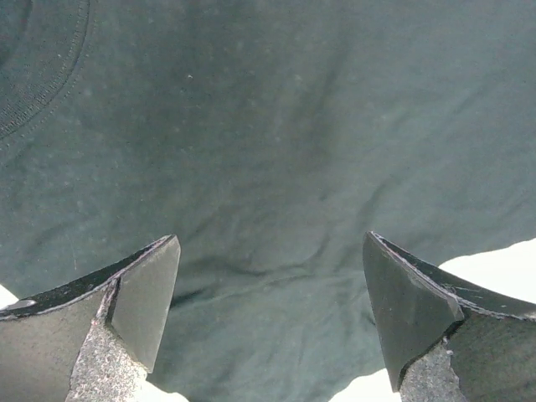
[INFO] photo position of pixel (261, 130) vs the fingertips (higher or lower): higher
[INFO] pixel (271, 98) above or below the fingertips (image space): above
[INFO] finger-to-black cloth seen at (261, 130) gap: 3.4 in
